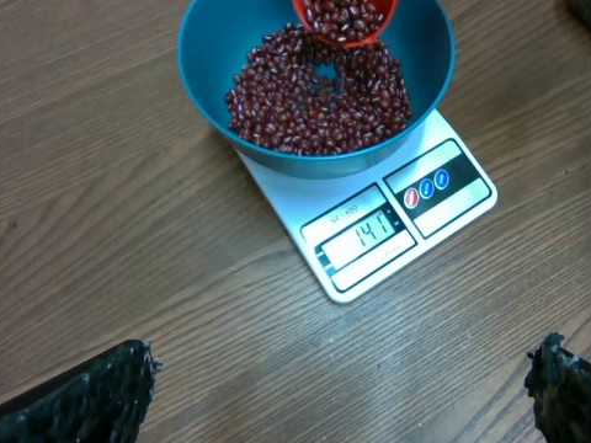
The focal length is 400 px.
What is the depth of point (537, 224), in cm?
31.5
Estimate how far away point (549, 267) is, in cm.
30.3
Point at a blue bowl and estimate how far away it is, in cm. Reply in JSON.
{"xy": [224, 25], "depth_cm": 27.1}
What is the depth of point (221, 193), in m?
0.316
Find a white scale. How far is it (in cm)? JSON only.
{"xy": [366, 219], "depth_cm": 29.1}
